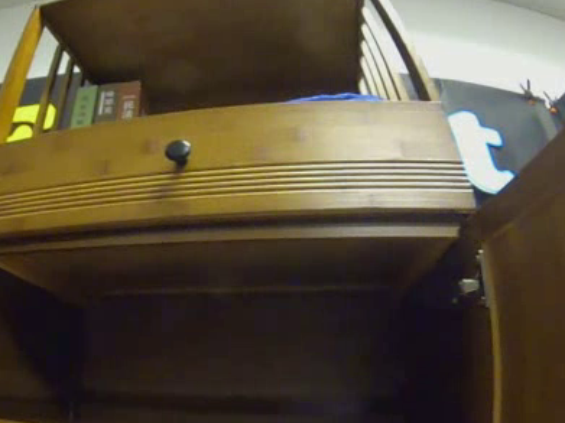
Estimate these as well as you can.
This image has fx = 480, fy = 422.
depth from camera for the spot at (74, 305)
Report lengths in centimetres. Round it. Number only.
75

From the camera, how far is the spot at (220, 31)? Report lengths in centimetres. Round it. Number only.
84

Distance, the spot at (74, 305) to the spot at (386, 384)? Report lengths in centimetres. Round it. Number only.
57

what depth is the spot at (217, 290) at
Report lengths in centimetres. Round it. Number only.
73

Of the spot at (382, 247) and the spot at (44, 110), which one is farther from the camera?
spot at (44, 110)

